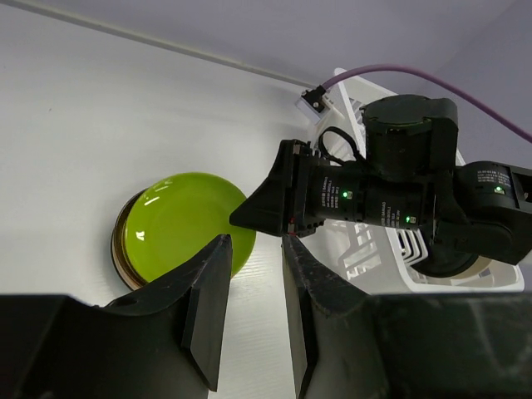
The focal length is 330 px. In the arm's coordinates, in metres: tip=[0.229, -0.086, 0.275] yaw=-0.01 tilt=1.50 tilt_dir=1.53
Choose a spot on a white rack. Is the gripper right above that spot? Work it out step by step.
White rack: at (366, 250)
Where the gripper would land: (143, 347)
Gap right in the image ≈ 0.308 m
Gap up in the image ≈ 0.168 m
Image right, in the arm's axes = (cos(yaw), sin(yaw)) = (cos(-0.01), sin(-0.01)) = (1.000, -0.010)
Image up, in the arm's axes = (-sin(yaw), cos(yaw)) = (0.010, 1.000)
Move = gap right * image right + gap up * image up = 0.308 * (1.000, -0.010) + 0.168 * (0.010, 1.000) = (0.310, 0.165) m
Target = tip + move = (0.229, -0.086) + (0.310, 0.165) = (0.539, 0.079) m
Distance to move = sqrt(0.310^2 + 0.165^2) = 0.351 m
Lined up (within 0.02 m)? 0.351 >= 0.02, so no
